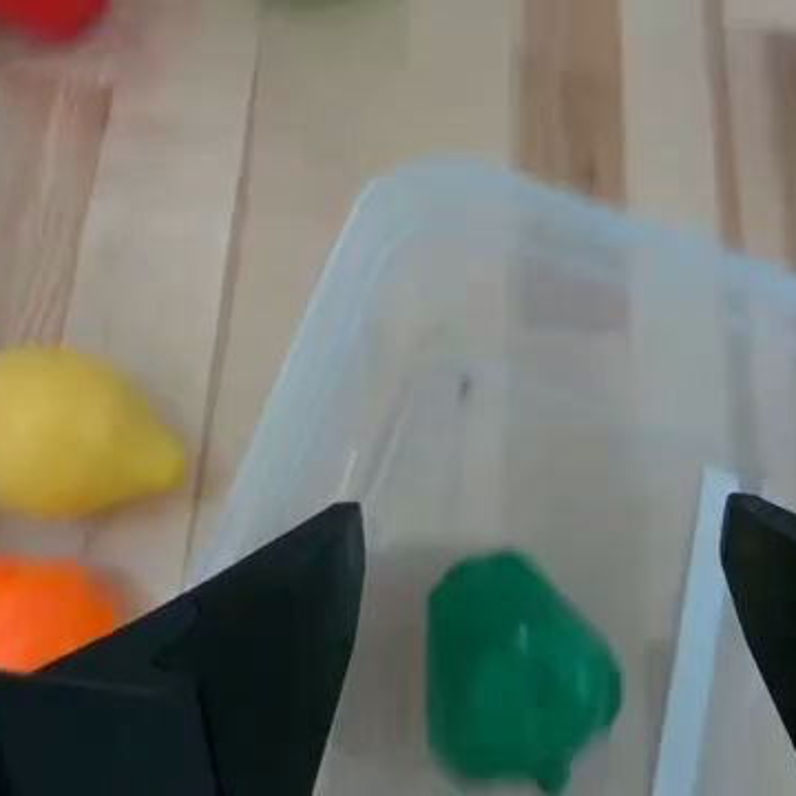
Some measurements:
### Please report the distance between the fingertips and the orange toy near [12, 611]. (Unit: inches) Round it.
5

